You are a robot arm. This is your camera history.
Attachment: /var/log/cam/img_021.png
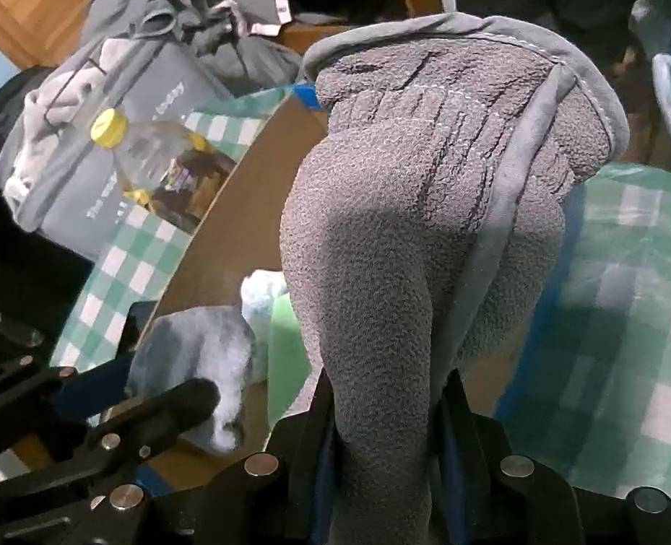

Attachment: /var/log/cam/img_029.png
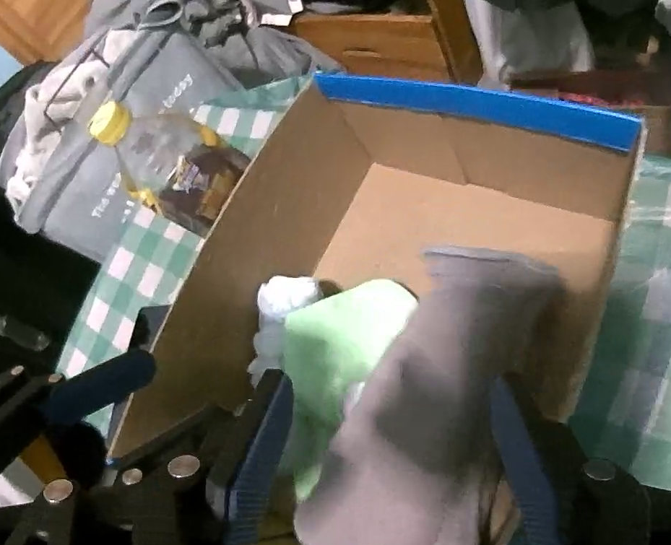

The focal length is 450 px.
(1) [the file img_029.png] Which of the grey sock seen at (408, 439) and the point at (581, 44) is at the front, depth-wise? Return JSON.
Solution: {"value": "grey sock seen at (408, 439)"}
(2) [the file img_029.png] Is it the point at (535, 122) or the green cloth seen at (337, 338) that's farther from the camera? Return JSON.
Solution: {"value": "green cloth seen at (337, 338)"}
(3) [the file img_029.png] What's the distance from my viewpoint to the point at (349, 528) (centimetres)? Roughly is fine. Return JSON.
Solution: {"value_cm": 22}
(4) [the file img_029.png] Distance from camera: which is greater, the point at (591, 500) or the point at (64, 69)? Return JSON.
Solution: {"value": "point at (64, 69)"}
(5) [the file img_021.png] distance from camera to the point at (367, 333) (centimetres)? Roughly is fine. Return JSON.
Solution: {"value_cm": 9}
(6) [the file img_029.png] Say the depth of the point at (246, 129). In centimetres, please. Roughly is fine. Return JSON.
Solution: {"value_cm": 48}
